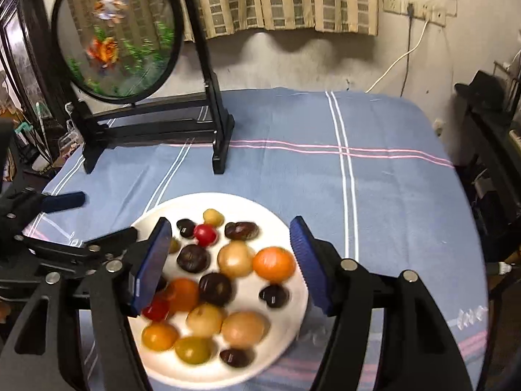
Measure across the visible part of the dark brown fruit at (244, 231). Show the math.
Actual span ~ 4.4 cm
Edges: (224, 231), (259, 231)
Span in pixels = 259 - 224 = 35 px
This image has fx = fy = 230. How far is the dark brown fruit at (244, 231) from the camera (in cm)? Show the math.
Distance from the camera = focal length * actual span / span in pixels = 230 * 4.4 / 35 = 28.9 cm
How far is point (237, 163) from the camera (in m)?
0.40
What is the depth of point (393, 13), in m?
0.59
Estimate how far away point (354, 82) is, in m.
0.88
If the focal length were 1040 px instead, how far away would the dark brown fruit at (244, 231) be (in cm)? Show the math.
Distance from the camera = focal length * actual span / span in pixels = 1040 * 4.4 / 35 = 130.7 cm
